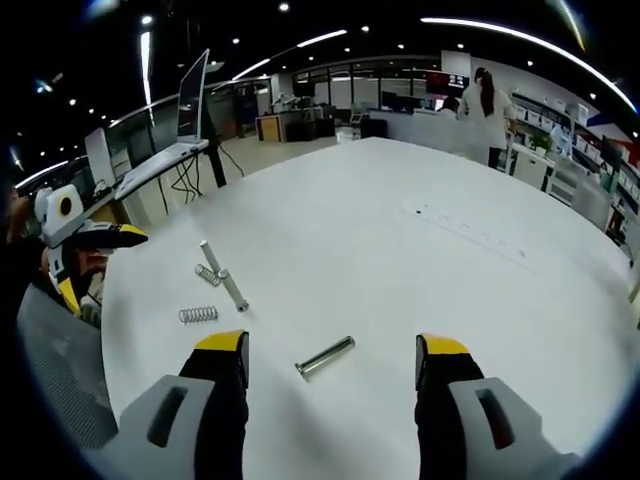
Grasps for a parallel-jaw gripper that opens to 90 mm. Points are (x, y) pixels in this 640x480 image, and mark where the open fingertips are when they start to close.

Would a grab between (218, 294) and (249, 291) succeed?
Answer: Yes

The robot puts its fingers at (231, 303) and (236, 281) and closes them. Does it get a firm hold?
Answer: Yes

